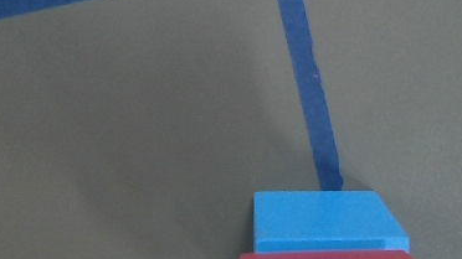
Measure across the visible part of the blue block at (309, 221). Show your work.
Real size ~ 4.8 cm
Endpoints: (254, 222), (396, 220)
Apparent size = sqrt((396 - 254)**2 + (222 - 220)**2) = 142 px
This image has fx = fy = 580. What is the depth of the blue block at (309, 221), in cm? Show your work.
Distance = focal length * real size / apparent size = 580 * 4.8 / 142 = 19.6 cm
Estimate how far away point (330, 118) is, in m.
0.229
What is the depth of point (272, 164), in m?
0.228
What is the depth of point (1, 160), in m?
0.219
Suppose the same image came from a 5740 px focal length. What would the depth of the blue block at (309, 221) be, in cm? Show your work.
Distance = focal length * real size / apparent size = 5740 * 4.8 / 142 = 194.0 cm
